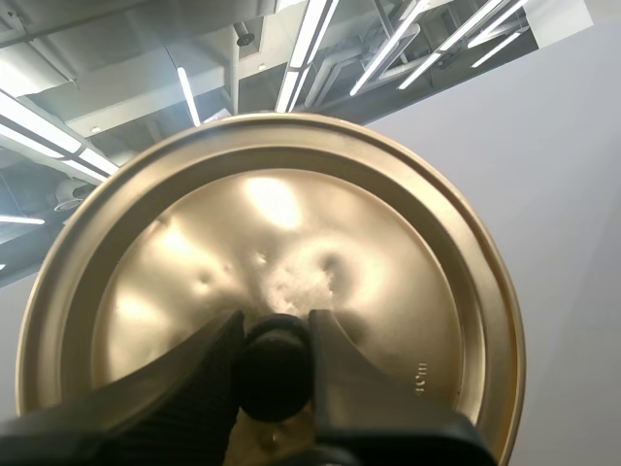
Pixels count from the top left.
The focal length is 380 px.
[INFO] real distance pixel x=451, y=120 to pixel x=143, y=129: 12.8 ft
[INFO] real distance pixel x=147, y=48 to pixel x=170, y=122: 4.3 ft
[INFO] real distance pixel x=96, y=66 to pixel x=269, y=98: 6.4 ft
[INFO] pixel x=451, y=120 depth (from camera): 1.6 ft
